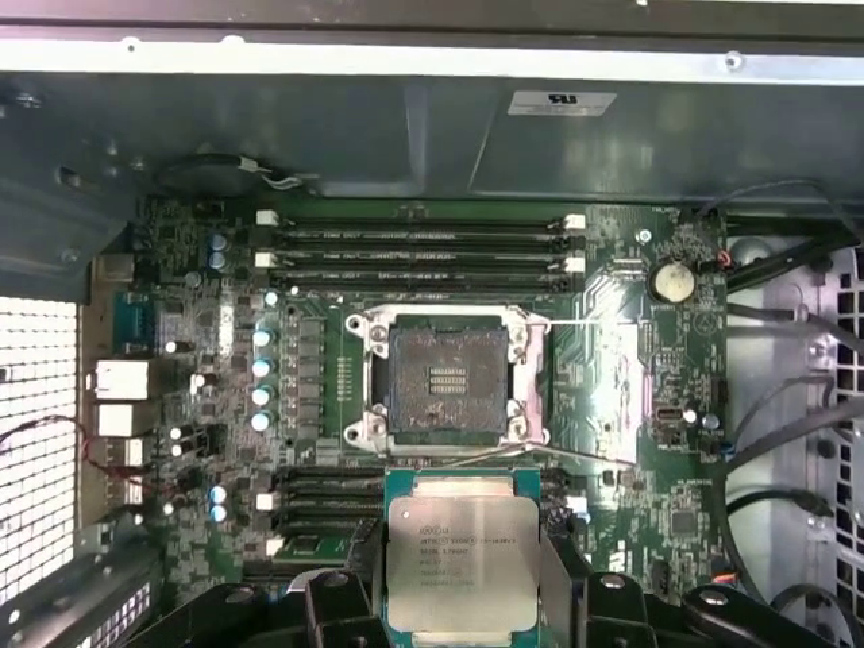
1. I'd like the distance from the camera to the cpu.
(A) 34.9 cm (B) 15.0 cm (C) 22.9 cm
(B) 15.0 cm
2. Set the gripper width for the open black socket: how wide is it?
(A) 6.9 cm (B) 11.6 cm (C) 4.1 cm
(A) 6.9 cm
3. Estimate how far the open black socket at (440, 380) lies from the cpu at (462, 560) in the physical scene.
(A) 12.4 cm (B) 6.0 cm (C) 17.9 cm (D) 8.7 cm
(A) 12.4 cm
